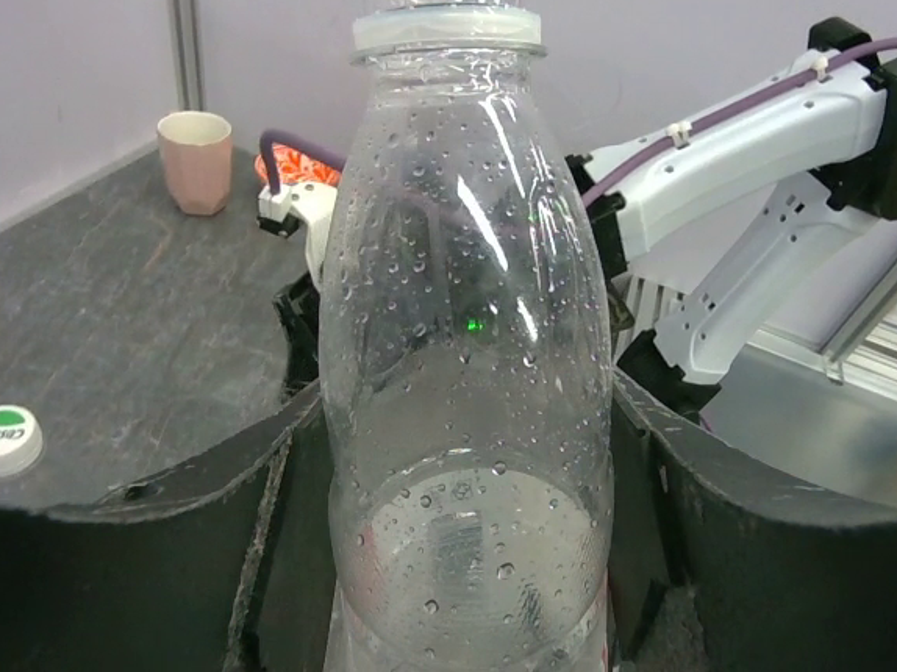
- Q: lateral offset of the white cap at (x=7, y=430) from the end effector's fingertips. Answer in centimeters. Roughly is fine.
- left by 23cm
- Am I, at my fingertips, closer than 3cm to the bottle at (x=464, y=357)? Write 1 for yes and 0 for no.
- 0
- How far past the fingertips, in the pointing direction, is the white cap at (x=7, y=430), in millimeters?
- roughly 57mm
